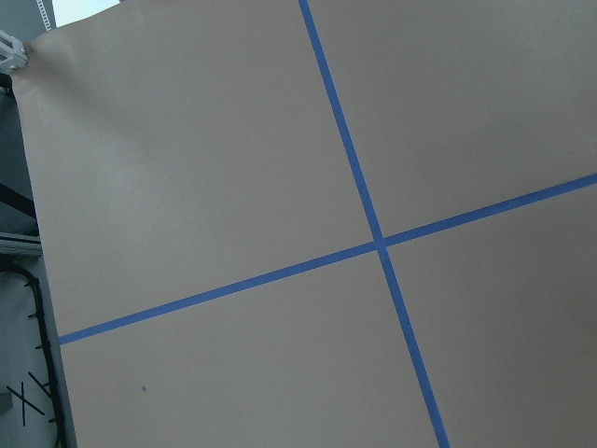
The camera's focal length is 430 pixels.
Input: Is the surface at <217, 21> at less than 90 centimetres from the camera?
Output: yes
Input: Which one is more in the foreground, the surface at <247, 89> or the surface at <362, 430>?
Output: surface at <362, 430>
Input: Camera-to-surface at <494, 203> range (centimeters)? Leave out the unit.
Output: 43.8
Input: 100 centimetres — is the surface at <233, 149> closer than that to the camera?
Output: yes
Input: is the surface at <338, 159> closer than 30 centimetres to the camera
Output: no
